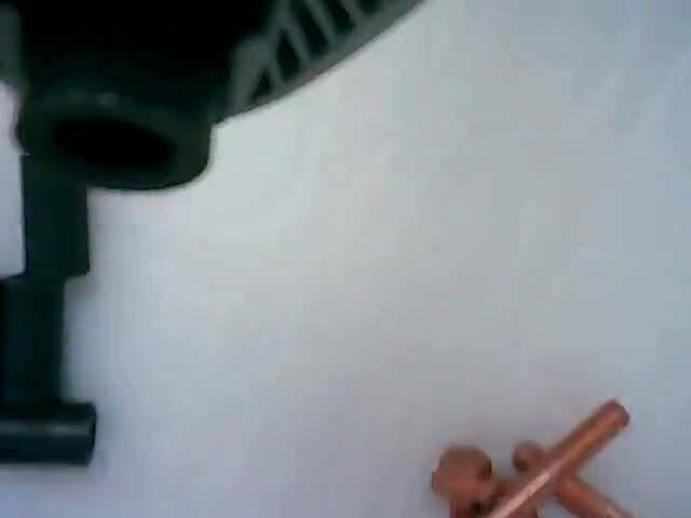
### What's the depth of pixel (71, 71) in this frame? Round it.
6 cm

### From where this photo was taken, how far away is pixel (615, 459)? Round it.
31 cm

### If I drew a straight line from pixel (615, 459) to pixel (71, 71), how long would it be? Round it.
36 cm

